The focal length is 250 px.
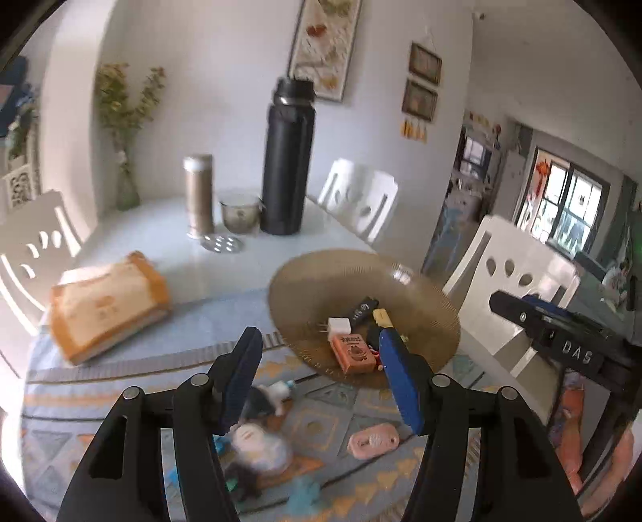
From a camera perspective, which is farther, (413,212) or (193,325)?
(413,212)

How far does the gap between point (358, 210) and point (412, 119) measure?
76.0 cm

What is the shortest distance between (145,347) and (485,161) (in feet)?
16.433

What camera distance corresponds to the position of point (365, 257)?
0.429 metres

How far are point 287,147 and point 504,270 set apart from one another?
66.4 centimetres

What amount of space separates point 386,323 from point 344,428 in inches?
7.05

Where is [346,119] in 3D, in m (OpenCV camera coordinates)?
(0.127, -0.665, 0.958)

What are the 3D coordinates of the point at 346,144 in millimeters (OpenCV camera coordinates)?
(128, -568, 1029)

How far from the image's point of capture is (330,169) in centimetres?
106.6

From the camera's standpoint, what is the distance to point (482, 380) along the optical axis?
0.955 ft

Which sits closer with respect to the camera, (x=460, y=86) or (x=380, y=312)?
(x=380, y=312)

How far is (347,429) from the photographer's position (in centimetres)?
22.8

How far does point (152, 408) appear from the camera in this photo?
0.063m

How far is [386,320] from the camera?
371 millimetres

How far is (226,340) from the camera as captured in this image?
1.028 ft

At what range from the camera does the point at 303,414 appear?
0.240m

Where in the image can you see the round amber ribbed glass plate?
[321, 278]

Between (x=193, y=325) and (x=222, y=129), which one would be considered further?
(x=222, y=129)

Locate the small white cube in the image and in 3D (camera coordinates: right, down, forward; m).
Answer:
[338,325], at (0.027, 0.079, 0.330)

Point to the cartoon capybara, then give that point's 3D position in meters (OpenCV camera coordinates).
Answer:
(353, 355), at (0.044, 0.109, 0.293)
